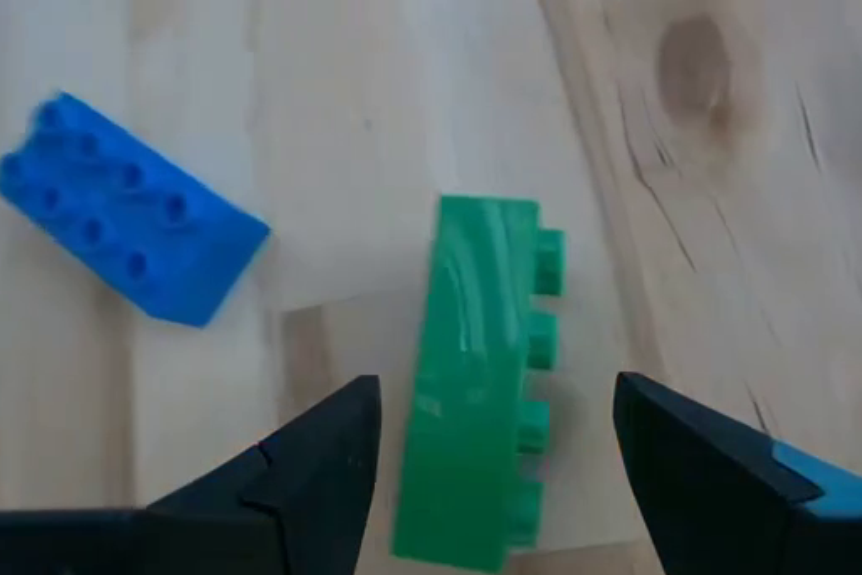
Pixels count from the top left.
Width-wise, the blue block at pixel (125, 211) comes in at 3.1 centimeters.
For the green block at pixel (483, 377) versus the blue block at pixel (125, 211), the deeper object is the blue block.
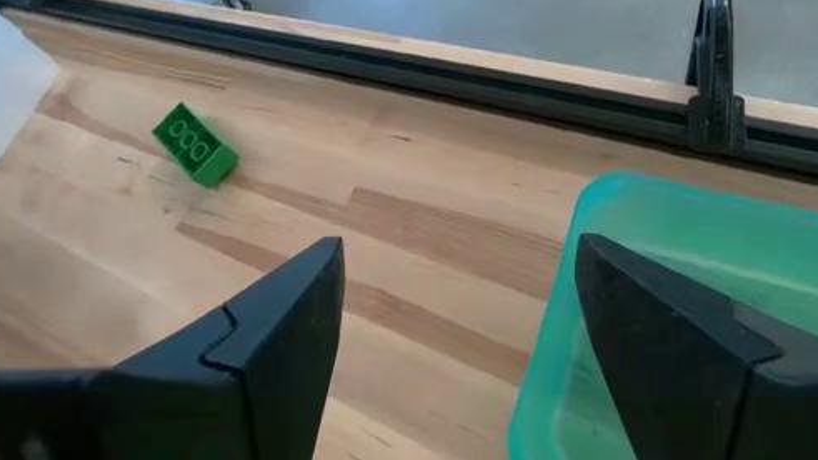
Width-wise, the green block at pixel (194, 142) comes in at 3.1 centimeters.
